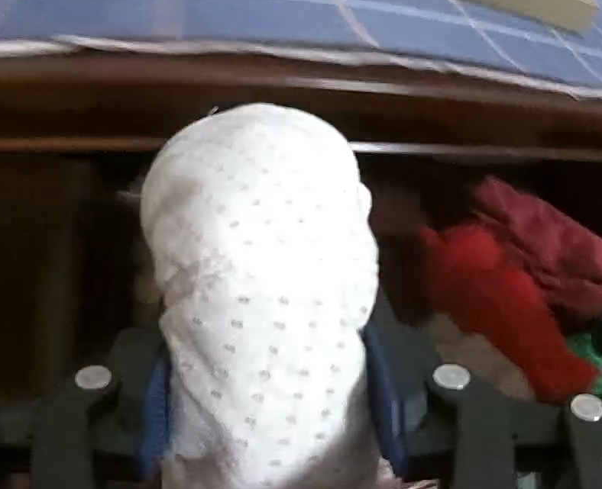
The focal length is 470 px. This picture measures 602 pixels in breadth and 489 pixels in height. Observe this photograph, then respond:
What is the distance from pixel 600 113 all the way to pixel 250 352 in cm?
32.1

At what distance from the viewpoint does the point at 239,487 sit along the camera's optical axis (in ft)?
0.273

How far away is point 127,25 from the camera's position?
7.61 inches

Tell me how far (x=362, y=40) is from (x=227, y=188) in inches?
6.77

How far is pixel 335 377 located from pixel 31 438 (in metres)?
0.057

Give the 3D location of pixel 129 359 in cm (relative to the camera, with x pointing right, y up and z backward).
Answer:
(-3.3, -2.4, -8.6)

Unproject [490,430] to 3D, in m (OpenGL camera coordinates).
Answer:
(0.031, -0.032, -0.070)

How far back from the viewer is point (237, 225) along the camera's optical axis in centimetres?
9.1

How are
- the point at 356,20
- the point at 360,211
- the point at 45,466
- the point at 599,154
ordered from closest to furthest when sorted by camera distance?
the point at 45,466
the point at 360,211
the point at 356,20
the point at 599,154

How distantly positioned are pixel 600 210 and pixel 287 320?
1.295 feet

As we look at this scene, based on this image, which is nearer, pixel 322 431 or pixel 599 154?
pixel 322 431

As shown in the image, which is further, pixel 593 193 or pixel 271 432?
pixel 593 193

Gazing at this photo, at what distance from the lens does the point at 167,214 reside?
9.6cm

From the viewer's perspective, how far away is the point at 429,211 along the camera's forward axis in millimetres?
375

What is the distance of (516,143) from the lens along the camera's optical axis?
0.286m

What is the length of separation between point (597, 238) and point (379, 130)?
0.720 ft

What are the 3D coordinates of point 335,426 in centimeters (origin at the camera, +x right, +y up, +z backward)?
(0.7, -3.6, -8.6)

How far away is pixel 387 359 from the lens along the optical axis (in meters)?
0.088

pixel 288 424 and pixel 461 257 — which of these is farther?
pixel 461 257

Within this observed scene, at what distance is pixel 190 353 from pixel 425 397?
44mm

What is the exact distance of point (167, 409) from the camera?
8.7 centimetres

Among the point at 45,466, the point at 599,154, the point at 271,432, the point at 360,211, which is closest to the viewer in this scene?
the point at 45,466

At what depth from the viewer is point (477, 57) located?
0.822 feet
